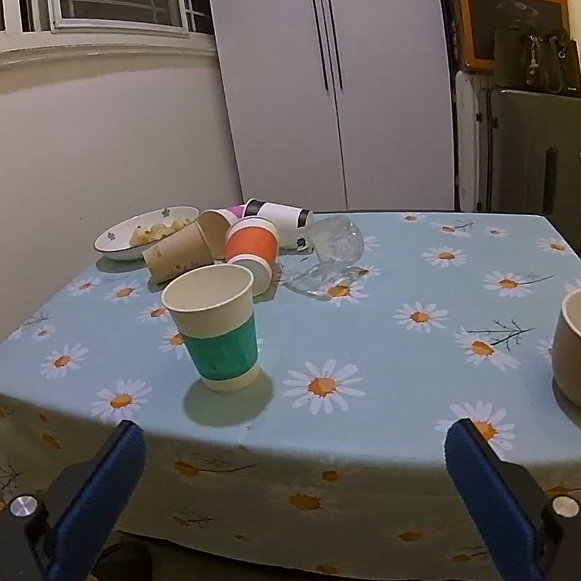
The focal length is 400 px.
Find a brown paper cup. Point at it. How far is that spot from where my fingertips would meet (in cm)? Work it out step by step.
Where the fingertips would meet: pixel (296, 427), depth: about 12.9 cm
Brown paper cup: pixel (184, 250), depth: about 51.5 cm
Forward = object depth - fingertip depth = 51.5 - 12.9 = 38.6 cm
Right of the fingertips: about -14.7 cm
Down from the fingertips: about -12.9 cm
Total distance = sqrt(forward^2 + right^2 + down^2) = sqrt(38.6^2 + (-14.7)^2 + (-12.9)^2) = 43.3 cm
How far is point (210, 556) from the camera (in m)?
0.599
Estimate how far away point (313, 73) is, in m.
1.466
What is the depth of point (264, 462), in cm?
28.2
